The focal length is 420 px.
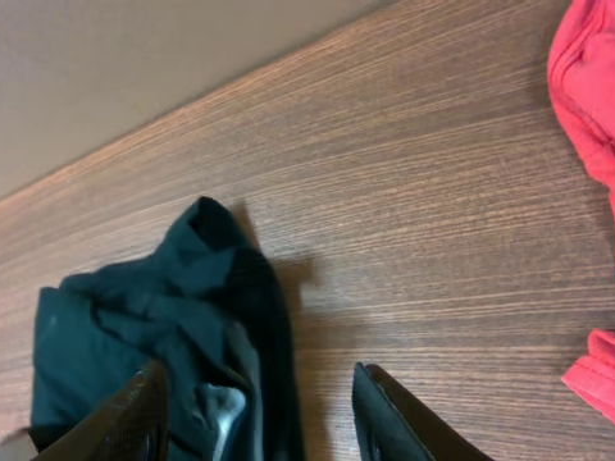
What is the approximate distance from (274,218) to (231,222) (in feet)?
0.11

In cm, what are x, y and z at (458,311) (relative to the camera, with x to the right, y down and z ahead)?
(8.0, 4.3, 22.9)

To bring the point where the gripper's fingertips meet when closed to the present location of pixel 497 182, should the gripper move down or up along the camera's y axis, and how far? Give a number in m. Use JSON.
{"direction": "up", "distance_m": 0.061}

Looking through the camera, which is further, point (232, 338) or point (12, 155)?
point (12, 155)

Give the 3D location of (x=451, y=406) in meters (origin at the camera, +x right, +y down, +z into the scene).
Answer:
(0.073, 0.090, 0.219)

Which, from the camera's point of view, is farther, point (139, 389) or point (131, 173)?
point (131, 173)

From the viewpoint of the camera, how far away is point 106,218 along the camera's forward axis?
408 mm

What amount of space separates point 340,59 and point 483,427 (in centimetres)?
25.4

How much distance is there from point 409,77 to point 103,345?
0.29 metres

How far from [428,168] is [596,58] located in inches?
3.64

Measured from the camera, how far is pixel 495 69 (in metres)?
0.25

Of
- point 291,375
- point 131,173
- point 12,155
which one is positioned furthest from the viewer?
point 12,155

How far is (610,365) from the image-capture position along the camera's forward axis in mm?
184

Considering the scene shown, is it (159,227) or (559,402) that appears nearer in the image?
(559,402)

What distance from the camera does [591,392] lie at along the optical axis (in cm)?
18.4

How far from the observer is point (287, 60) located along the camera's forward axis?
339 millimetres

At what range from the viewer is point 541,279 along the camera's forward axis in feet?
0.71

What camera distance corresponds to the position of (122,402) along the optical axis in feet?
0.22

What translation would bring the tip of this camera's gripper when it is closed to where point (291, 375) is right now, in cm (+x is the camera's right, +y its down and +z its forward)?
(-0.2, 5.7, 16.8)

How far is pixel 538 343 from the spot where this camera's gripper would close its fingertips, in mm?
166

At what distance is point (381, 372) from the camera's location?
8.6 cm

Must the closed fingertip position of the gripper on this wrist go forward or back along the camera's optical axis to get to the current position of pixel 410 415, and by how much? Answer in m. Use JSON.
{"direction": "back", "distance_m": 0.026}

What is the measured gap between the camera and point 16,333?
1.450 feet

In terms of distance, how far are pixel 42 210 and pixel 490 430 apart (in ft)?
1.67

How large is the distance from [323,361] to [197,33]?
25.3 centimetres

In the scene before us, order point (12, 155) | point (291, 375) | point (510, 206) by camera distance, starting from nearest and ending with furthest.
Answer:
point (510, 206) → point (291, 375) → point (12, 155)

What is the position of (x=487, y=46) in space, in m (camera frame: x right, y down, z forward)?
(0.108, -0.111, 0.260)
